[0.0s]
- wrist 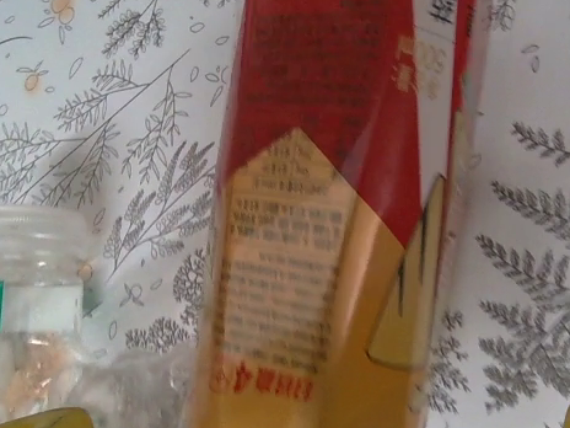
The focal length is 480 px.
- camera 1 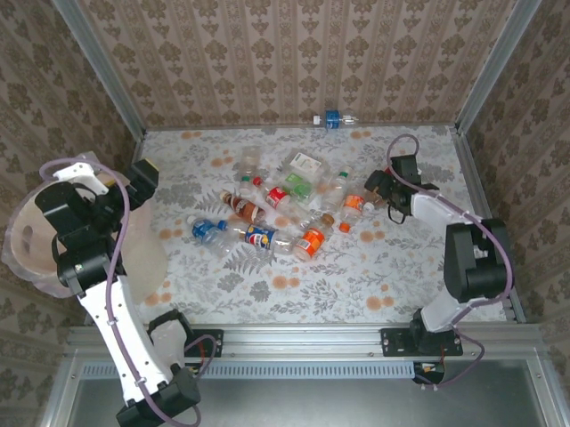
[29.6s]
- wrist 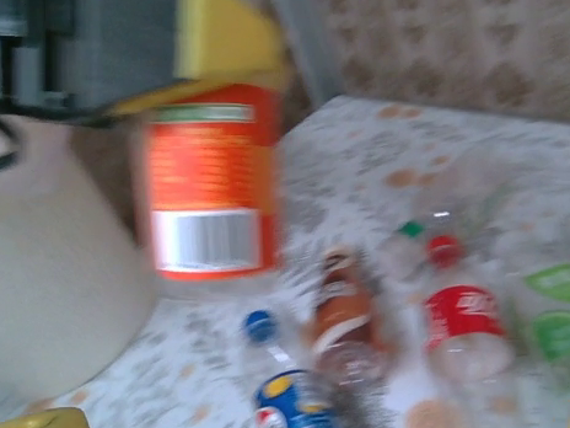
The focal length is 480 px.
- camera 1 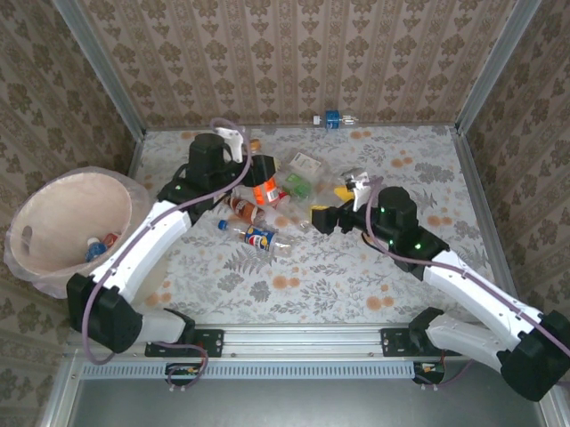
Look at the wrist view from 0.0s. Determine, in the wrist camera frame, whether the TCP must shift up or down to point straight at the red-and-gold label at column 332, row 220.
up

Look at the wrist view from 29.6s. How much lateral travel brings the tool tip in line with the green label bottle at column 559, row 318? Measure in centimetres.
right 16.0 cm

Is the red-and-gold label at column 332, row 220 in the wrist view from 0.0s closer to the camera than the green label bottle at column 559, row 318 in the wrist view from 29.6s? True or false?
true

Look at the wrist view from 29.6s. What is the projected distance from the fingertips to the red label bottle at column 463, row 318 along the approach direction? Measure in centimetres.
21.8 cm

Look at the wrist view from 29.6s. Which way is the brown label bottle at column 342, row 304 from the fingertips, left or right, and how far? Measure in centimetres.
right 1.7 cm

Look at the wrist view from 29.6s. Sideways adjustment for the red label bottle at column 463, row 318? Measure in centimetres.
right 10.1 cm

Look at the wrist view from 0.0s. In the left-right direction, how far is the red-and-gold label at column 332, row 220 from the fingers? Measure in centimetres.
right 0.1 cm

